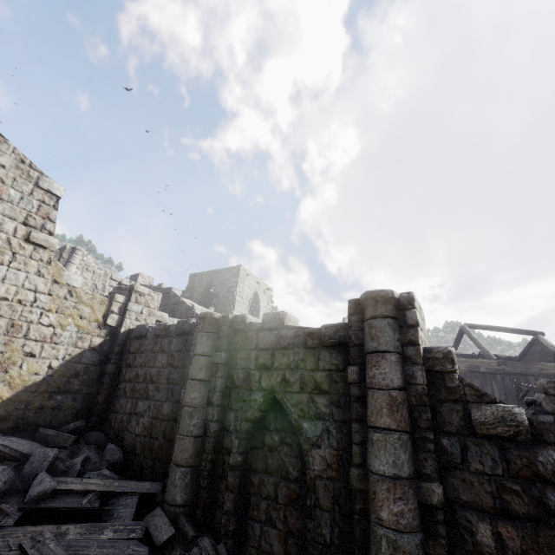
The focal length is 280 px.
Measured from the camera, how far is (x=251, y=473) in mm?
6184

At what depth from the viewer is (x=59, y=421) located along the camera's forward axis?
28.2 feet

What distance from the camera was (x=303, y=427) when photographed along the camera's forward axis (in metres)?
5.68

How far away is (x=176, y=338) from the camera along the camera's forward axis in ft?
29.0

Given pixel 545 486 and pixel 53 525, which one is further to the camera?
pixel 53 525

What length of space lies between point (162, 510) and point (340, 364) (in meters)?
5.04

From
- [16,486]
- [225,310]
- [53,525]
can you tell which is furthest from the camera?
[225,310]

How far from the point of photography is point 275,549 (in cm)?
537

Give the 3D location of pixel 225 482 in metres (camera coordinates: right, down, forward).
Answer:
(-1.14, 4.54, 6.14)

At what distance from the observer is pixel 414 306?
5.20 meters

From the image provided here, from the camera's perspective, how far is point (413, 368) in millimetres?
4820

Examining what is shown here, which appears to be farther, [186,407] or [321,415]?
[186,407]

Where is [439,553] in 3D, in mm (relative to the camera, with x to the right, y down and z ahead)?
(2225, 3800, 3818)

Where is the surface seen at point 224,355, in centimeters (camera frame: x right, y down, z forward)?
(-138, 203, 719)

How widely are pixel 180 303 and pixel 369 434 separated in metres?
15.0

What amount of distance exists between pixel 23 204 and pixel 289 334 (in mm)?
9302

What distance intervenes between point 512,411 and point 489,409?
280 millimetres

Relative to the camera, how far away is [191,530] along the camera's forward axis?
5.64 meters

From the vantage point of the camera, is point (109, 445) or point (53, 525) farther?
point (109, 445)

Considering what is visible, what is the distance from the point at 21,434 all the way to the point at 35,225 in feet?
20.3

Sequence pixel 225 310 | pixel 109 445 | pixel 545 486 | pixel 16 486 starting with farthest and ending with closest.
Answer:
pixel 225 310, pixel 109 445, pixel 16 486, pixel 545 486

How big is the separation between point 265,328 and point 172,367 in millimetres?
3535

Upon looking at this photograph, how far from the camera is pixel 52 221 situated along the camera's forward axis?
934 centimetres
